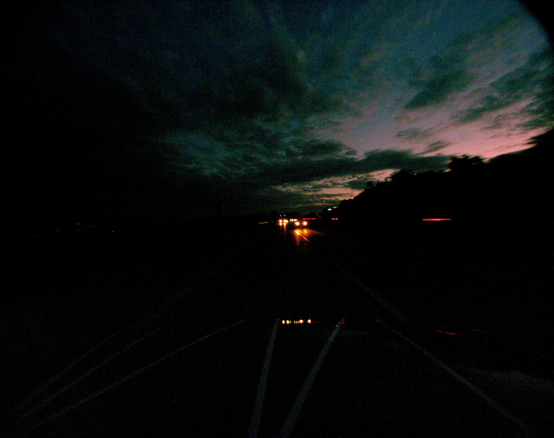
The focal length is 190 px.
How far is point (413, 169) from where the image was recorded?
59332mm

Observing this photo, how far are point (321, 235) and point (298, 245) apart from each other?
6445 mm

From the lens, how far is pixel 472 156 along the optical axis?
127ft

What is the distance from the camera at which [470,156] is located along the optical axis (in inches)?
1592

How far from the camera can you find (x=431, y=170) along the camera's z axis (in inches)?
2096

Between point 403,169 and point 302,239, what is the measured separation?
206 ft

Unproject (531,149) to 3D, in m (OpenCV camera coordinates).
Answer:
(35.94, -10.16, 27.54)

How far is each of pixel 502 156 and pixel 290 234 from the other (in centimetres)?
5162

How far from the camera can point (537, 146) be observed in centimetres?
2623

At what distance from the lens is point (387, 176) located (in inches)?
2547

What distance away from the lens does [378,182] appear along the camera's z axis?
77623mm

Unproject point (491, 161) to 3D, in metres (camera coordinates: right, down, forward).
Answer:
(45.75, -12.88, 41.74)

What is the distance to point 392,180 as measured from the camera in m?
61.3

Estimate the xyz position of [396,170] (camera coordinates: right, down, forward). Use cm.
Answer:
(3773, -1601, 6197)

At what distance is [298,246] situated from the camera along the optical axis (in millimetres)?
11529
